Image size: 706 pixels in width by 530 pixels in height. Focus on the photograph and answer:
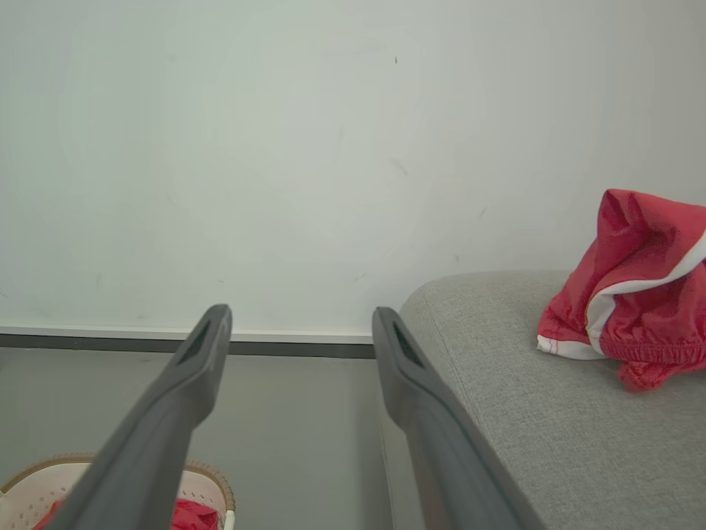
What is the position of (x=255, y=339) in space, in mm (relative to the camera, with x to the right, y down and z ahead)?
(-219, 166, 779)

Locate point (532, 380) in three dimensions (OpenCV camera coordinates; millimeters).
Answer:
(144, 93, 300)

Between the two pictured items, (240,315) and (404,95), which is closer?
(404,95)

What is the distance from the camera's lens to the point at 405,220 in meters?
0.69

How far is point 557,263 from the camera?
0.74 meters

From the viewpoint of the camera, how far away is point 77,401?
2.124ft

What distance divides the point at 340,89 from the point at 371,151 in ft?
0.36

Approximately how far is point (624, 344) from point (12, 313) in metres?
1.11

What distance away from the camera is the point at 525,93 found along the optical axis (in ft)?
2.00

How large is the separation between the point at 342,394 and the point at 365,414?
0.216ft

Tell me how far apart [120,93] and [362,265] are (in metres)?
0.53

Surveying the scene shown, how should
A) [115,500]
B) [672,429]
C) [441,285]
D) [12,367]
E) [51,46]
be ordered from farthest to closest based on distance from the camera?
[12,367] → [51,46] → [441,285] → [672,429] → [115,500]

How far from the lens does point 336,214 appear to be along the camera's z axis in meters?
0.68

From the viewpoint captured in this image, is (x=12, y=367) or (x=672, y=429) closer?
(x=672, y=429)

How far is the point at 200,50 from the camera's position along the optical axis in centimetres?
56.3

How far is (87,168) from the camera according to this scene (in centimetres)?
62.2

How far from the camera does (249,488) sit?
0.53 metres

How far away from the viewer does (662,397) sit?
266 millimetres

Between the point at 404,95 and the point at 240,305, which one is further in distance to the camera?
the point at 240,305

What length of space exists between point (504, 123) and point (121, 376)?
0.90 metres

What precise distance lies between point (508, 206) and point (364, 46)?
0.37 meters

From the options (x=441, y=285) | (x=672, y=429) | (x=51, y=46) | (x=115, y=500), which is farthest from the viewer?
(x=51, y=46)

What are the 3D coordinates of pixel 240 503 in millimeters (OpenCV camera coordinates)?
(-171, 363, 502)
